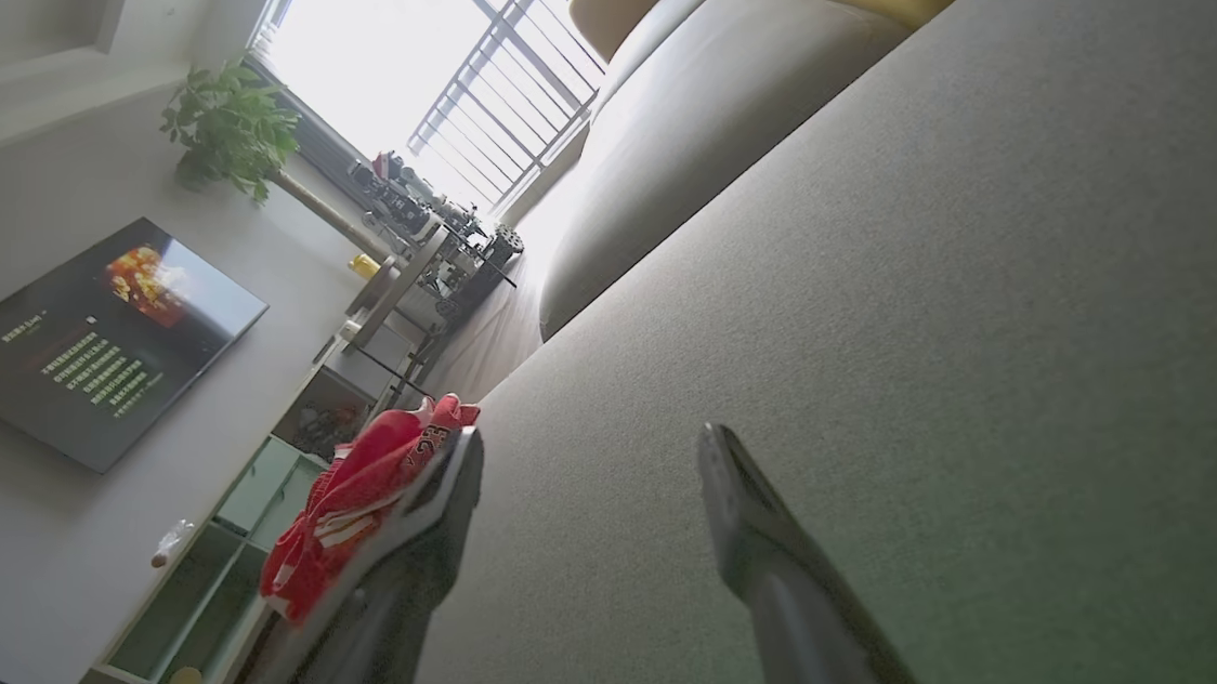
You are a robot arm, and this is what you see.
- Could you tell me whether the wall screen would fit into a gap 3 ft wide?
- yes
- Which is nearer to the camera, would you say: the wall screen or the plant? Tell me briefly.
- The wall screen is nearer the lens.
- quick check: the low cabinet or the garment closer to cam? Tell me briefly.
- It looks like the garment is nearer.
